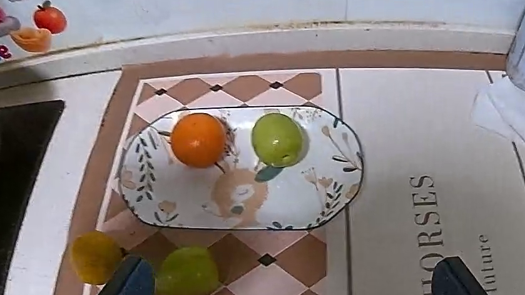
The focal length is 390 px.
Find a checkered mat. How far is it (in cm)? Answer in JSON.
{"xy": [270, 268], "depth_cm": 37.8}
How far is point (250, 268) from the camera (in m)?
0.380
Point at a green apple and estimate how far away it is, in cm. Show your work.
Location: (276, 140)
Edges: (267, 113), (291, 166)
Size in the image = √((291 − 267)² + (166 − 113)²) = 58 px
Physical size ≈ 6.2 cm
Depth = focal length × physical size ÷ size in the image = 390 × 6.2 ÷ 58 = 41.7 cm
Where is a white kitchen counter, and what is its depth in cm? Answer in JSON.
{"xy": [394, 46], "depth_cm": 53.0}
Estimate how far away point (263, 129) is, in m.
0.405
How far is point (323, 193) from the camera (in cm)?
41.1
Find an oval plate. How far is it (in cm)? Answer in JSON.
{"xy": [193, 205], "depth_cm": 41.3}
